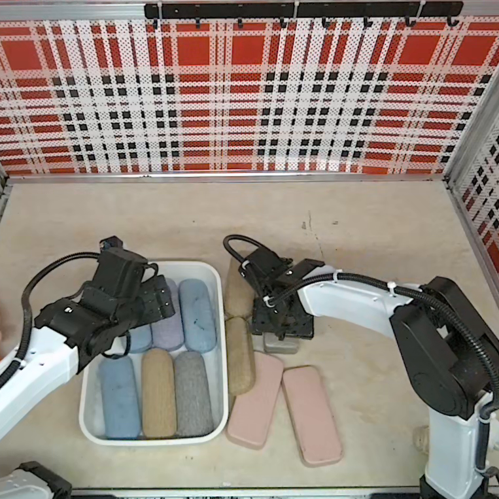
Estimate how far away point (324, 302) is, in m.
0.654
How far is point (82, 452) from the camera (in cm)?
82.4
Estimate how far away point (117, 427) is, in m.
0.815
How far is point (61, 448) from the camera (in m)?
0.831
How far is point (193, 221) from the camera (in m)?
1.147
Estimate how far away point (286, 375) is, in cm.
87.4
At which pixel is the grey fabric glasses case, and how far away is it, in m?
(193, 418), 0.818 m
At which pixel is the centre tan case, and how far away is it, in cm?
(158, 394), 84.4 cm
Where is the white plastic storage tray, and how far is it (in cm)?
(216, 273), 96.5 cm
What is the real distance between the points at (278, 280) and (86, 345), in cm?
30.5
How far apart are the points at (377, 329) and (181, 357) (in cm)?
42.4
